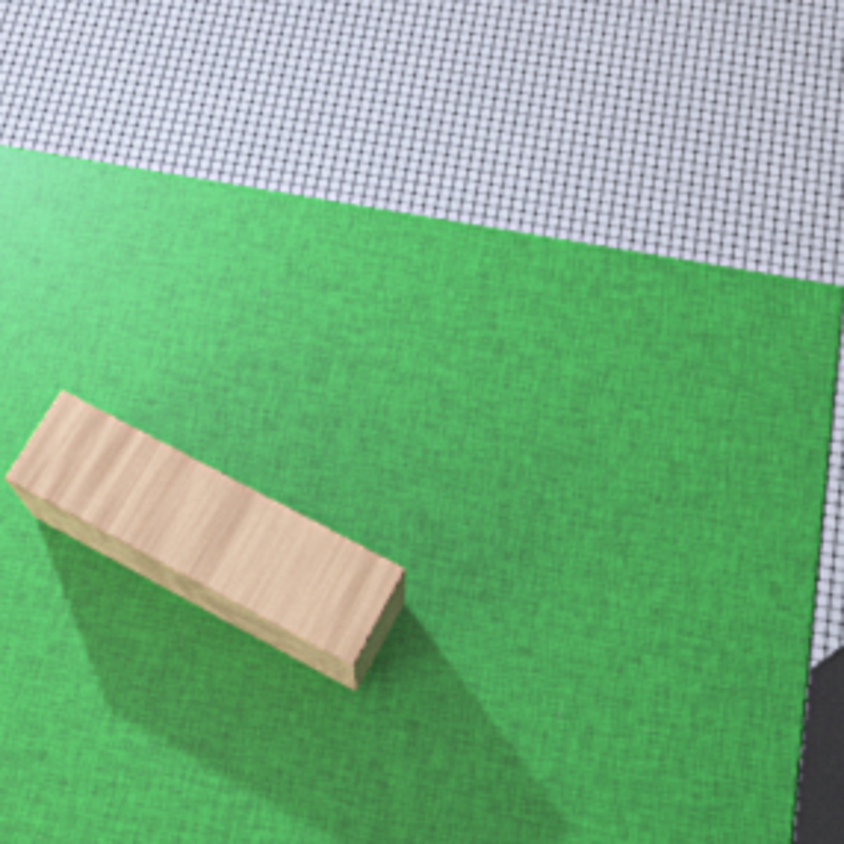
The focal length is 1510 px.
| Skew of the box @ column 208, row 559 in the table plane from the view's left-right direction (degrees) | 28 |
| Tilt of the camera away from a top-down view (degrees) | 20 |
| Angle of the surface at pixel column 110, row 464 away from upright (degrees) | 90 |
